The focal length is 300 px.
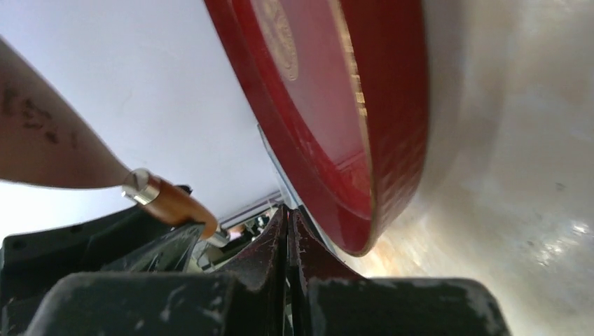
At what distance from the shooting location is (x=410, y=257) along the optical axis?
0.16 metres

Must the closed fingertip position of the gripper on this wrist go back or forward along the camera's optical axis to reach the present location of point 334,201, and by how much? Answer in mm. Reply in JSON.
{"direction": "forward", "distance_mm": 73}

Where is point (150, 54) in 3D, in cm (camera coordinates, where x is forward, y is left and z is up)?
(45.1, 22.1, 17.4)

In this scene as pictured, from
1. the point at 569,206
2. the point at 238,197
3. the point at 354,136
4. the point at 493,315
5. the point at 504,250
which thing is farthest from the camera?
the point at 238,197

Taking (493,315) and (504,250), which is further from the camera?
(504,250)

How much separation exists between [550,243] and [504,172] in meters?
0.02

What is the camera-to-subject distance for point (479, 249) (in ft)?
0.33

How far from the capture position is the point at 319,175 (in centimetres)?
23.6

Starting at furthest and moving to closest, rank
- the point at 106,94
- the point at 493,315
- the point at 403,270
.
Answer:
the point at 106,94 → the point at 403,270 → the point at 493,315

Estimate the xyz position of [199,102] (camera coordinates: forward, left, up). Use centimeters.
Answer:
(55.1, 17.8, 12.3)

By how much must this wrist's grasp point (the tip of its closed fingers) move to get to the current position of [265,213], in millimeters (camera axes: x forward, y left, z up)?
(719, 88, -103)

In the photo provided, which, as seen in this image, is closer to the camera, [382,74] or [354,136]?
[382,74]

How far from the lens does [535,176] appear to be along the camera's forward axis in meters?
0.07

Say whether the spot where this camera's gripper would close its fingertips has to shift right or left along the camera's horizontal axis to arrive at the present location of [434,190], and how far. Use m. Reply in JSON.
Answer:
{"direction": "right", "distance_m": 0.053}

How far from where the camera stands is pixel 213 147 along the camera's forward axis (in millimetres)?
646

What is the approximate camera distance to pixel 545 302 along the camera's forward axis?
82mm

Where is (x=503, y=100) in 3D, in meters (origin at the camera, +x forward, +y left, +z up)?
(0.065, -0.045, 0.015)

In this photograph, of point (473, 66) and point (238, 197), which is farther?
point (238, 197)

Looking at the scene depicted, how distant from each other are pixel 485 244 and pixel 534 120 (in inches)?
1.97

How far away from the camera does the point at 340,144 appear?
7.25 inches

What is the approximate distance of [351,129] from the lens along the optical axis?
15.7 cm

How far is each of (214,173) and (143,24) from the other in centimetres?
35.5

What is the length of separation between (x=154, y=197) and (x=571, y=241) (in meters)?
0.19

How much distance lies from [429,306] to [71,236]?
0.834 feet

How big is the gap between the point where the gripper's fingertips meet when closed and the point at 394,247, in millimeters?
72

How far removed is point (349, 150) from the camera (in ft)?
0.57
